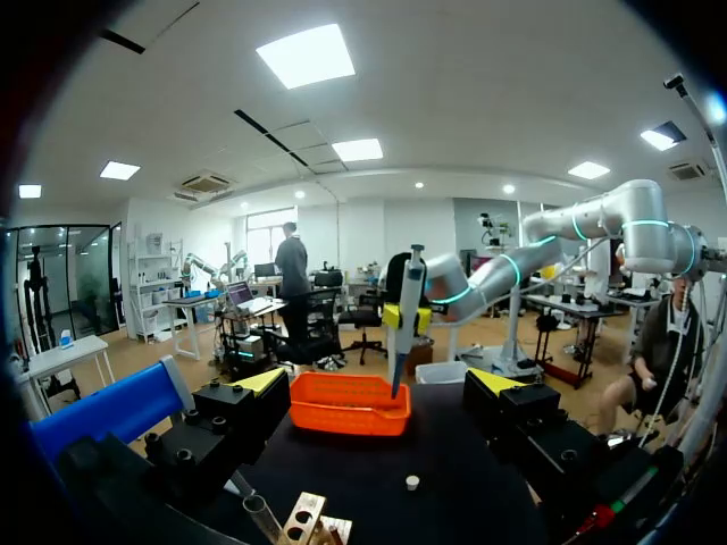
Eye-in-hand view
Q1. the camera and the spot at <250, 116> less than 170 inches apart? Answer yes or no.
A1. Yes.

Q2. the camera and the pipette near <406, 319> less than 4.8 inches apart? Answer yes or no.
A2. No.

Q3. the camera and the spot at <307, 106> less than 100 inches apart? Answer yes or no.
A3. Yes.

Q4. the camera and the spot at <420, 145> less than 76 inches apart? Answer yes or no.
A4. No.

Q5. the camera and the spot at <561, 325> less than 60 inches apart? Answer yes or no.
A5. No.

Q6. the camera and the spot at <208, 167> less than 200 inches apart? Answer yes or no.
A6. Yes.

